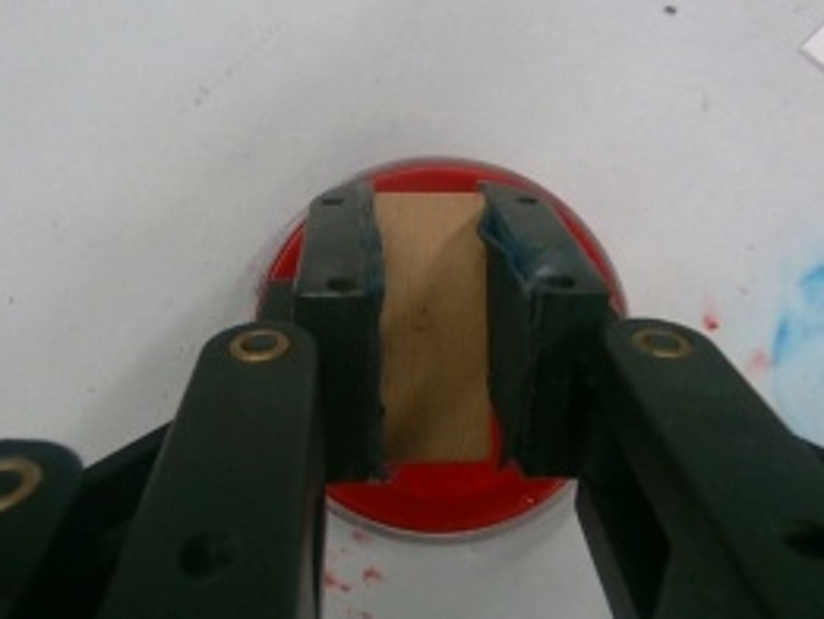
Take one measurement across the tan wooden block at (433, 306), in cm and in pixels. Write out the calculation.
Actual size ≈ 4.0 cm
Endpoints: (429, 195), (440, 463)
Size in the image = √((440 − 429)² + (463 − 195)²) = 268 px
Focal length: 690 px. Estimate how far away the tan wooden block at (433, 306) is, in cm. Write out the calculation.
Distance from the camera = focal length × actual size / size in the image = 690 × 4.0 / 268 = 10.3 cm
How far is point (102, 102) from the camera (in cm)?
17.1
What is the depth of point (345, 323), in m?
0.082
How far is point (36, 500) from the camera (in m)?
0.059
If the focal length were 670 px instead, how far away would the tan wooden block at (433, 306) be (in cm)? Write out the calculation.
Distance from the camera = focal length × actual size / size in the image = 670 × 4.0 / 268 = 10.0 cm
